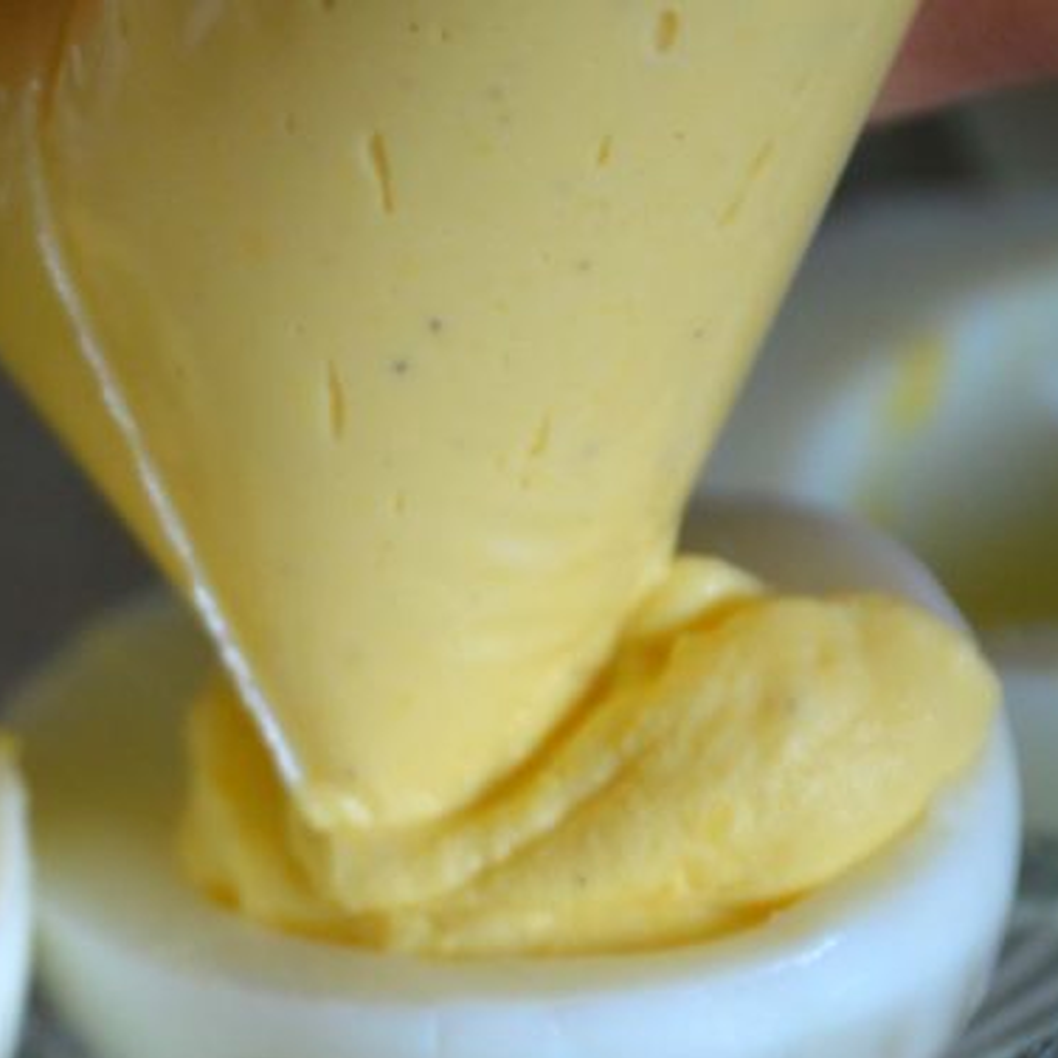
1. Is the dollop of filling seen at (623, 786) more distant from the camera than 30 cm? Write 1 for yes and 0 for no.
0
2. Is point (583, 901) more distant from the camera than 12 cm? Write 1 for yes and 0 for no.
1
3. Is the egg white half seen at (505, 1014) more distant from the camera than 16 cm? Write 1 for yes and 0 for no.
1
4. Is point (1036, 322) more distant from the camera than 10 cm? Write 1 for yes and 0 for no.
1
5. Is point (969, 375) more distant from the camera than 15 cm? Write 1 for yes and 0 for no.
1
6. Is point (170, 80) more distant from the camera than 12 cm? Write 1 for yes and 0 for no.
1
